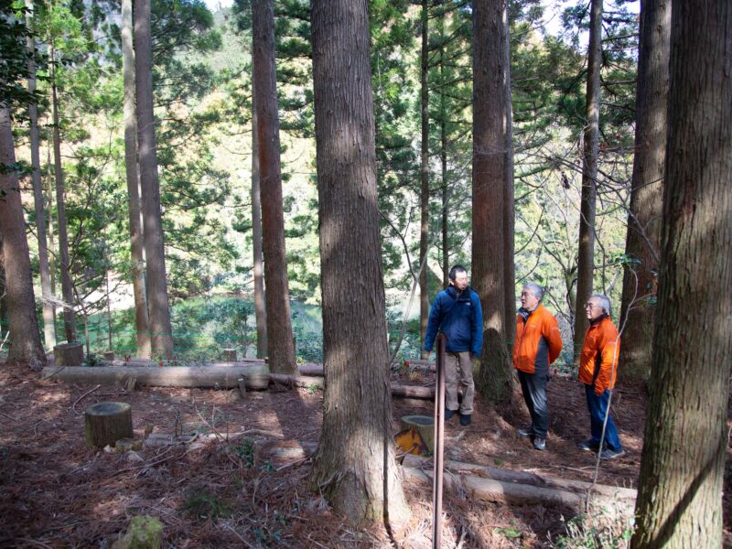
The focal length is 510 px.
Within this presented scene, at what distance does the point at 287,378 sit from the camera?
316 inches

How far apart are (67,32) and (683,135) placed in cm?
1667

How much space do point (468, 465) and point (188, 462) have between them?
259 cm

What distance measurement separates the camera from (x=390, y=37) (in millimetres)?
14766

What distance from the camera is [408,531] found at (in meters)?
3.85

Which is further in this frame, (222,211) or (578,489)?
(222,211)

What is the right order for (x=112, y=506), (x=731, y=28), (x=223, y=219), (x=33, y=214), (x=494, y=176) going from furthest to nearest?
(x=223, y=219)
(x=33, y=214)
(x=494, y=176)
(x=112, y=506)
(x=731, y=28)

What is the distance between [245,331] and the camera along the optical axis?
2013 cm

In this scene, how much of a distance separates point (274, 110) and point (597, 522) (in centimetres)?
719

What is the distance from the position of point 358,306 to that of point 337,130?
1.33 meters

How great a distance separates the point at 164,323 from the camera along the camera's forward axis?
13691 mm

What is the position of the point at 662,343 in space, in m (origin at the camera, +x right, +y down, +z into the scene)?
(1.81, 0.42, 3.17)

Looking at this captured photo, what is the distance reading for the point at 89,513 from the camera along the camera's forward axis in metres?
3.73

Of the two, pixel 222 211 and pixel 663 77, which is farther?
pixel 222 211

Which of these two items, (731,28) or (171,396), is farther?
(171,396)

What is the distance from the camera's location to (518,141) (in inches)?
441

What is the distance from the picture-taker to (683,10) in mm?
3023

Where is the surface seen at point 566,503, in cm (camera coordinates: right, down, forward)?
(166, 190, 427)

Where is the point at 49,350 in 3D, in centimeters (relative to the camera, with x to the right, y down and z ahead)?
(-814, 196, 1290)

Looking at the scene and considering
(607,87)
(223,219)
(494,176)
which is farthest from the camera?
(223,219)

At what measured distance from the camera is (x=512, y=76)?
46.8 ft

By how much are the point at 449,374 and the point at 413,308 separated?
81.9 feet

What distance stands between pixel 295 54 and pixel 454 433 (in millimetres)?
13066
